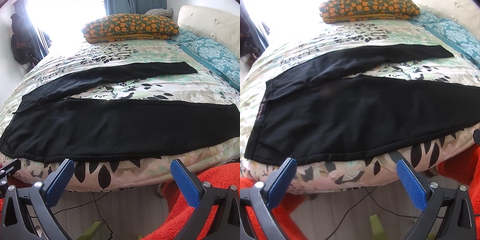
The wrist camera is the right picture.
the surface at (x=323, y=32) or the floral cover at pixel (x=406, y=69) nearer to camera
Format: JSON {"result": "floral cover at pixel (x=406, y=69)"}
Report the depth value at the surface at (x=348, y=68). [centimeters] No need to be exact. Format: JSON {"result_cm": 34}
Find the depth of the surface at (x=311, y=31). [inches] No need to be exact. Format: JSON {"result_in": 29}
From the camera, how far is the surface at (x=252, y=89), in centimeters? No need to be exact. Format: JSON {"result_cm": 41}
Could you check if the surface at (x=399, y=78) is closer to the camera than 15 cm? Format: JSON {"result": false}
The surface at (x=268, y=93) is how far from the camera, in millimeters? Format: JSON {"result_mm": 331}
